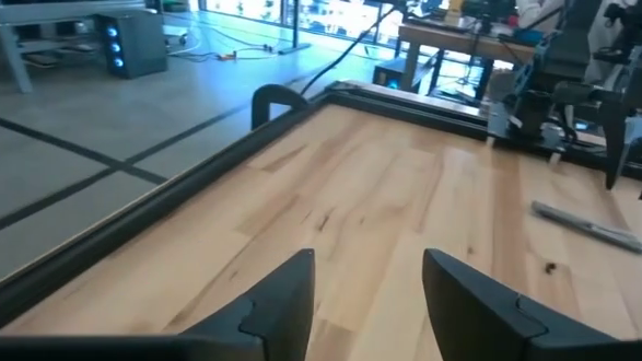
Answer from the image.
the stick approach depth from the jaw tips: 29.8 centimeters
TCP lateral offset to the stick: 29.4 centimeters right
